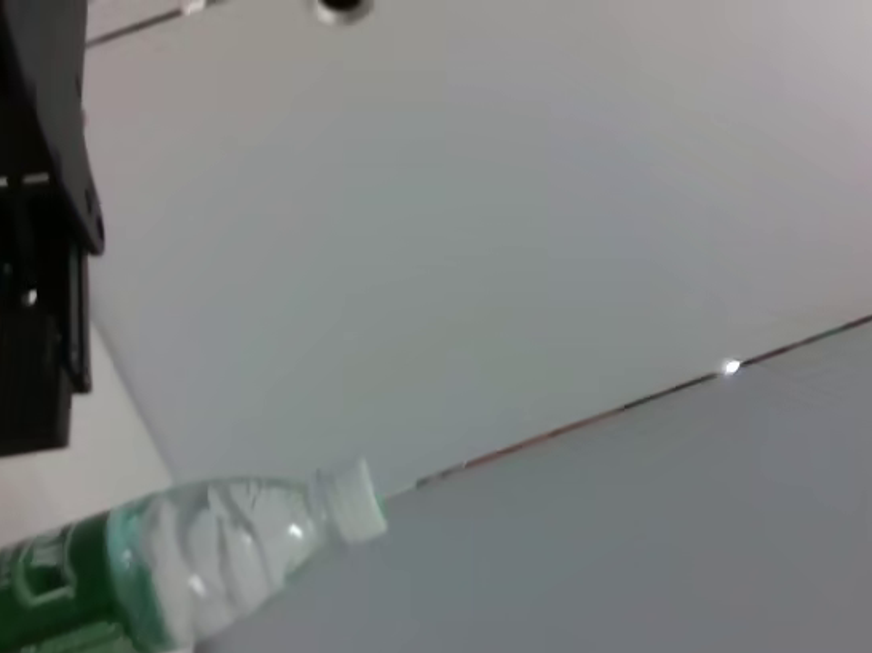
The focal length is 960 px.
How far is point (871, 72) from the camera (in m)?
0.75
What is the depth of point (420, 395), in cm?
79.9
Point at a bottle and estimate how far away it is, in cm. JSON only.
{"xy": [146, 578], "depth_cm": 35.1}
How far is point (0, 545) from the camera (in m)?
0.46
